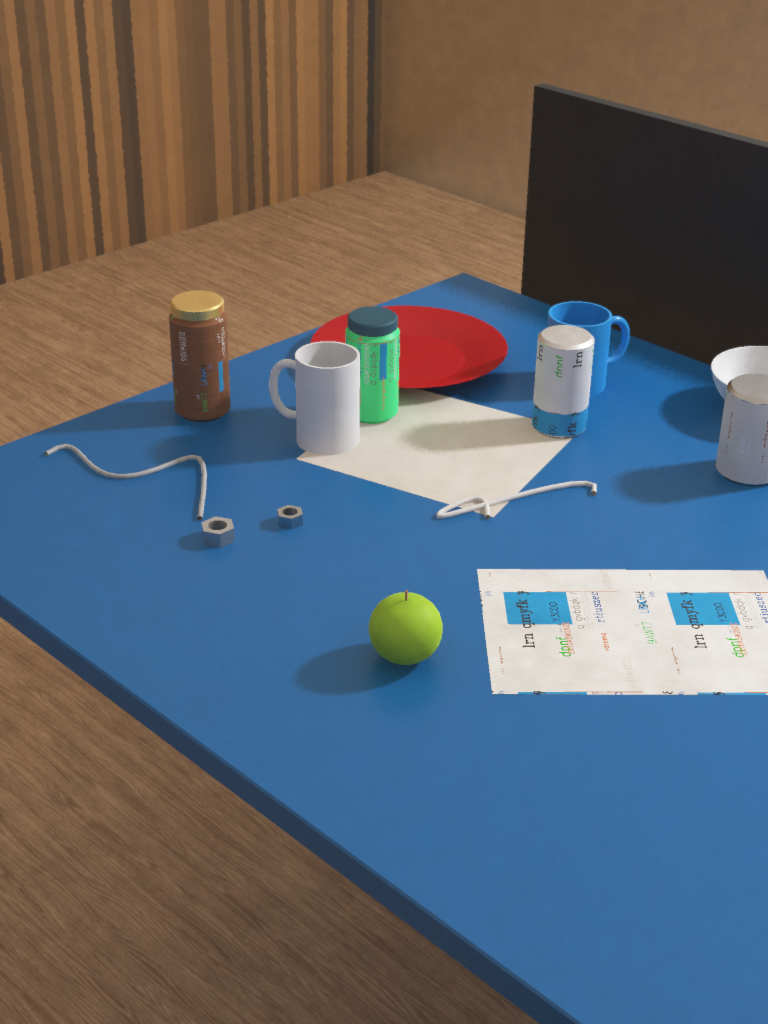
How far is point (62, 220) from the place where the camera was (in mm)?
4525

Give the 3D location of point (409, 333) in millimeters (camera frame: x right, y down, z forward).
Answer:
(35, -242, 2066)

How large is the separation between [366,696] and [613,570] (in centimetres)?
33.3

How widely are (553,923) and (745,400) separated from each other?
735mm

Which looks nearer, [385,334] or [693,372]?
[385,334]

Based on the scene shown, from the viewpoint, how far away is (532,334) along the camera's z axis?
2081mm

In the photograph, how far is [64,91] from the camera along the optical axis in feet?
14.31

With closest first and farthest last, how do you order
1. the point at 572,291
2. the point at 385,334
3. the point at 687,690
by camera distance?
the point at 687,690, the point at 385,334, the point at 572,291

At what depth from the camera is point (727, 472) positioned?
1731 mm

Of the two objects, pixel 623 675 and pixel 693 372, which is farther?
pixel 693 372

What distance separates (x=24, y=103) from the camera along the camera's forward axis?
4.29 metres

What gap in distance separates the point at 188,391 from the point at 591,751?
0.74 metres

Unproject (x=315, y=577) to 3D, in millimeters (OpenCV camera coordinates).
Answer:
(-70, 67, 1553)

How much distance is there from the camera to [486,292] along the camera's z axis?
2.21m

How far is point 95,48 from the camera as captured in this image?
4381mm

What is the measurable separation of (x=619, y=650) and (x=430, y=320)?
2.493 ft

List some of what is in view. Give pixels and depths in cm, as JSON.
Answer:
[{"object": "nut", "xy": [290, 516], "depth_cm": 163.0}]

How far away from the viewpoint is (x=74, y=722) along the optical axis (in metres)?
2.72
